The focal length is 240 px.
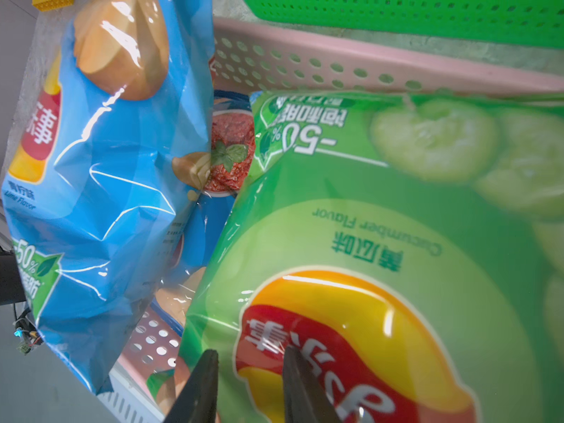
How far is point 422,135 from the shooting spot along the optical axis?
0.098 m

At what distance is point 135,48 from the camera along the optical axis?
0.102 m

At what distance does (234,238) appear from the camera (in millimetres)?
109

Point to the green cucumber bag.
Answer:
(399, 219)

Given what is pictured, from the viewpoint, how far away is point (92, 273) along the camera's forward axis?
11.4 centimetres

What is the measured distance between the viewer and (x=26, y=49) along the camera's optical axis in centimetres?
46.4

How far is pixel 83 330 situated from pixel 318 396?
0.130 m

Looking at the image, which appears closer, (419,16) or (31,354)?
(419,16)

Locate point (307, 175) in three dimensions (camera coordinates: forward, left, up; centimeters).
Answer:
(10.4, -1.0, 1.4)

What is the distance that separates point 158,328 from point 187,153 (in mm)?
168

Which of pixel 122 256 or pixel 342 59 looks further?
pixel 342 59

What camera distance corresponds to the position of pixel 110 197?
0.384 ft

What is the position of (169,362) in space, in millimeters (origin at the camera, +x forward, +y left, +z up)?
(183, 95, -119)

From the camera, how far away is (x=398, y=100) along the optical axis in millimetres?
109

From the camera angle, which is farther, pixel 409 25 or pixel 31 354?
pixel 31 354

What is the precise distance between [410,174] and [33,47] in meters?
0.704

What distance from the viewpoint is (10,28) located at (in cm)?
43.8

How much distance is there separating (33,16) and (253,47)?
0.664 metres
